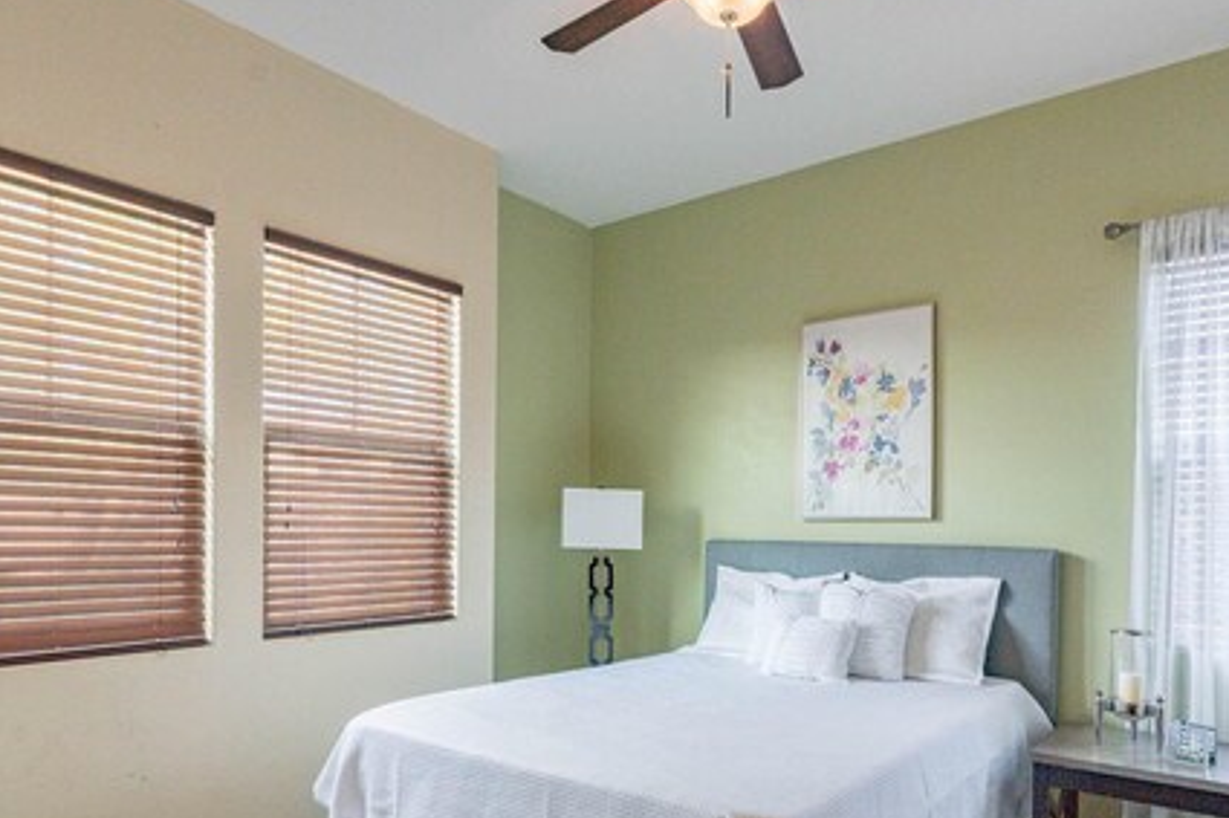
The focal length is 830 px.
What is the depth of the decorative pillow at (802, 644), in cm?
322.3
